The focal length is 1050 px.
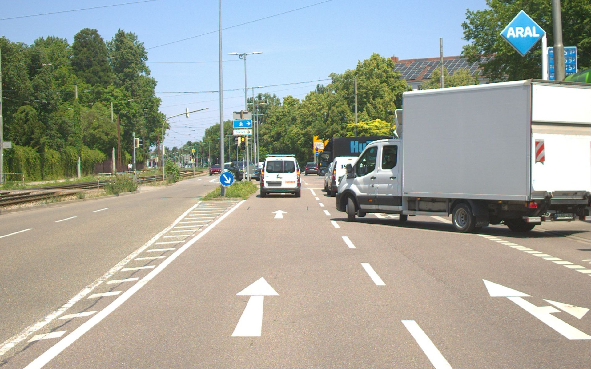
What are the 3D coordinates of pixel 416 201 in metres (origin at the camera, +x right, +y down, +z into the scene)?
(3.05, 0.51, 26.06)

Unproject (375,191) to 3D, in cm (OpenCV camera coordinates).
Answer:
(210, 27, 2720)

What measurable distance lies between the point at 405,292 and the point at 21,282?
5.07 metres

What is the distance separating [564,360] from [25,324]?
5.09 m

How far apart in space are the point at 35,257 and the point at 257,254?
12.0ft

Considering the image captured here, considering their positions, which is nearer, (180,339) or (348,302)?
(180,339)

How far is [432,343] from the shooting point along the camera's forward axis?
913 centimetres

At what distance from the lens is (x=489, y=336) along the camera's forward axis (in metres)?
9.55

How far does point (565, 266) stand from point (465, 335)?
7192mm

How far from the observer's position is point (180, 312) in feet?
36.1

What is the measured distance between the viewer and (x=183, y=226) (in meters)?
25.3

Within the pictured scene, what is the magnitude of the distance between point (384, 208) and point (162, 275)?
1295 cm

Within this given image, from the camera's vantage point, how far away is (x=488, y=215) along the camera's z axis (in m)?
23.6

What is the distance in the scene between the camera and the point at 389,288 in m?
13.2

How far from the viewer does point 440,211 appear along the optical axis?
26.1m

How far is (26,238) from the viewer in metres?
22.0

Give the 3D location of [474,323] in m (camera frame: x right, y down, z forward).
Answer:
(1.78, 1.40, 10.39)

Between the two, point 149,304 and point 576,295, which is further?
point 576,295

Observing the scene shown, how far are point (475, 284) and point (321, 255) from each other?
459 centimetres

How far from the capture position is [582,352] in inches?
345

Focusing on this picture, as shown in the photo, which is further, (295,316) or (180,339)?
(295,316)

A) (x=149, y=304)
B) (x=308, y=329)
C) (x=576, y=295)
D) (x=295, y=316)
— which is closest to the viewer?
(x=308, y=329)

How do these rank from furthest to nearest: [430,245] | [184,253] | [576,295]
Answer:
[430,245], [184,253], [576,295]
